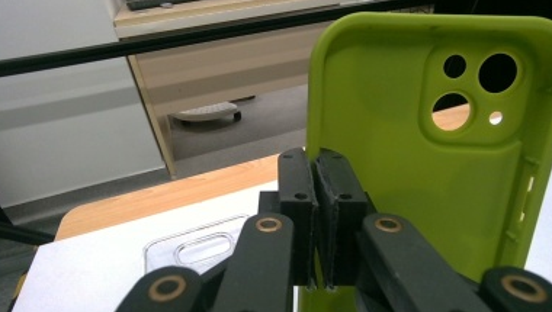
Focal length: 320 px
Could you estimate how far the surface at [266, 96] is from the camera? approx. 226.9 centimetres
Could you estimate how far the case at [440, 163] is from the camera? approx. 10.0 centimetres
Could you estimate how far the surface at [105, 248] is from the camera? approx. 38.1 centimetres
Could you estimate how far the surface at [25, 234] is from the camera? approx. 116.2 centimetres
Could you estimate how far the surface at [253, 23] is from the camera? approx. 103.5 centimetres
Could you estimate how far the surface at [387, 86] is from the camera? approx. 9.3 centimetres
